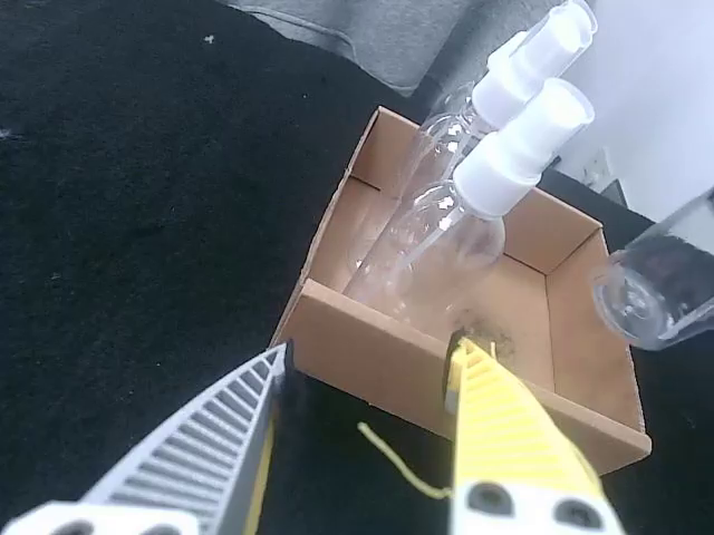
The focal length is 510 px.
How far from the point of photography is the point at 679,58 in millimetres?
1007

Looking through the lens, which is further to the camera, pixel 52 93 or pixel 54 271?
pixel 52 93

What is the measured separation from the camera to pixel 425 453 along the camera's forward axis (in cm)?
22.3

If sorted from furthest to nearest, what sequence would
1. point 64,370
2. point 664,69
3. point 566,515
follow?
point 664,69, point 64,370, point 566,515

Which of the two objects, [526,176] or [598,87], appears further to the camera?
[598,87]

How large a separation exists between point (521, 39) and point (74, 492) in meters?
0.219

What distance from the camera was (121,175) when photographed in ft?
0.839

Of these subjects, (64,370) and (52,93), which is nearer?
(64,370)

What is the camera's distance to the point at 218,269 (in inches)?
9.53

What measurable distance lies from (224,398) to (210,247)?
0.151m

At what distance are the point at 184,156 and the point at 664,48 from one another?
3.770 feet

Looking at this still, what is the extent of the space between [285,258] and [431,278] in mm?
98

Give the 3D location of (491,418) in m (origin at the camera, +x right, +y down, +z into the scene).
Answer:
(0.030, 0.032, 0.103)

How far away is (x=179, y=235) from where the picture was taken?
246 millimetres

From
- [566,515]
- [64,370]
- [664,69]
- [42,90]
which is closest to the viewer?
[566,515]

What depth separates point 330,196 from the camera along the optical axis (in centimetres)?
30.8

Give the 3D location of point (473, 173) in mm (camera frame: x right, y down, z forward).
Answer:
(41, -28, 162)

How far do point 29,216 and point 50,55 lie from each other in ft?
0.403

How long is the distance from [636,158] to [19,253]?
1.165 m

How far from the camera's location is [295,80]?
0.372 m

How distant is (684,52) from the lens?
99.8 centimetres

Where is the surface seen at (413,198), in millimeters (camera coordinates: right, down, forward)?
(28, -25, 201)

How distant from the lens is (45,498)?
6.33 inches
